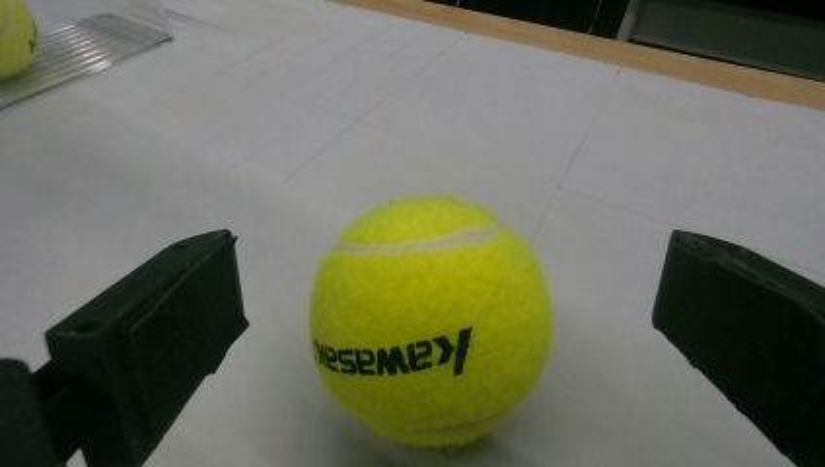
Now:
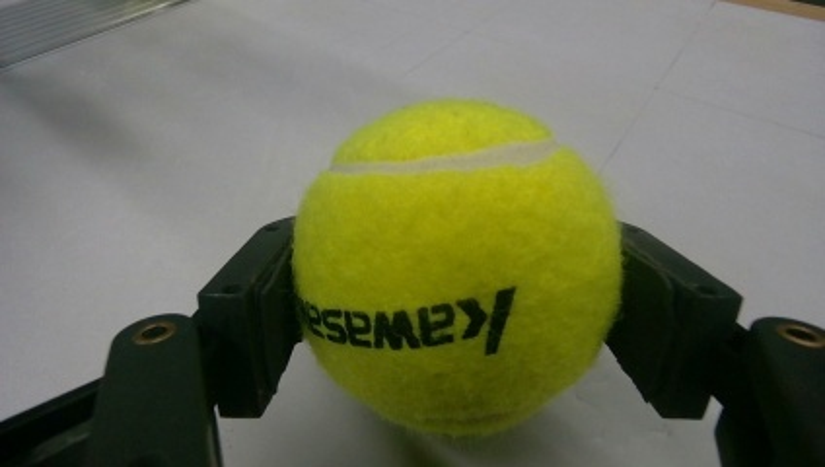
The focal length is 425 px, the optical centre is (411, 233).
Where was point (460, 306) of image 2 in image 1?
moved
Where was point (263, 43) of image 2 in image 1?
[120, 150]
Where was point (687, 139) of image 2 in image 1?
[590, 257]
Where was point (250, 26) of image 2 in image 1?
[109, 126]
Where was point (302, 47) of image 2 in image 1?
[165, 154]
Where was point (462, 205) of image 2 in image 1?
moved
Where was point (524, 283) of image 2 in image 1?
moved
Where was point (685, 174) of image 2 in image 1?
[586, 311]
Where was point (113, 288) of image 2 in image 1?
out of view
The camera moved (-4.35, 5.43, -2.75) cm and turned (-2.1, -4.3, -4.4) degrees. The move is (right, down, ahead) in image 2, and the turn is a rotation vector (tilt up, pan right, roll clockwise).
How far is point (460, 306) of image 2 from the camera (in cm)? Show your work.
Match in image 1: it moved, so can't triangulate
Depth by eye ~ 5.2 cm
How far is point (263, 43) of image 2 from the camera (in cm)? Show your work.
Match in image 1: (120, 150)
Lens distortion: small
Corrected for the turn = (120, 150) rotated by (2.1, 4.3, 4.4) degrees = (170, 118)
Parallax in x = 170 - 263 = -93 px
Pixels from centre = 170 - 411 = -241 px
Depth = (focal length * move right - pixels from centre * move ahead) / parallax = (425 * (-4.35) - (-241) * (-2.75)) / (-93) = (-1848.75 - 662.75) / (-93) = -2511.5 / (-93) = 27.0 cm
